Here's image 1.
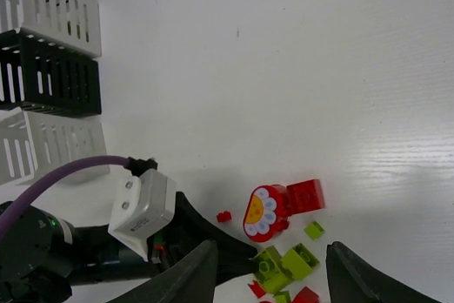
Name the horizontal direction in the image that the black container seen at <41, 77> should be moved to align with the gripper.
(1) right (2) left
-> 1
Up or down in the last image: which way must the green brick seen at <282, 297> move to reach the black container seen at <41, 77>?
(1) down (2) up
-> 2
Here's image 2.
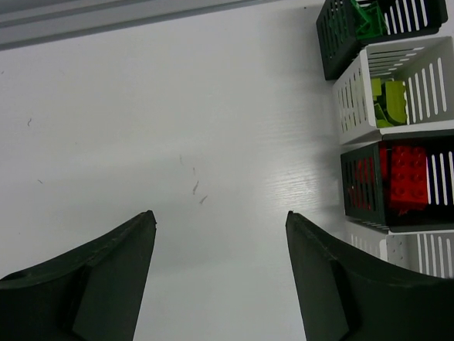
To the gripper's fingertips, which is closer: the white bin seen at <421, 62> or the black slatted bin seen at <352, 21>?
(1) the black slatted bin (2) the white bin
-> 1
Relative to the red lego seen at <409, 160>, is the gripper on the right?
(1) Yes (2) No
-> 2
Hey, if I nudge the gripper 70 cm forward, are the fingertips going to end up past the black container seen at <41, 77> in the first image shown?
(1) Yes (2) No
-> 1
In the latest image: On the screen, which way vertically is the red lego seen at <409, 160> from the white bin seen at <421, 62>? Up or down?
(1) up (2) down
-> 2
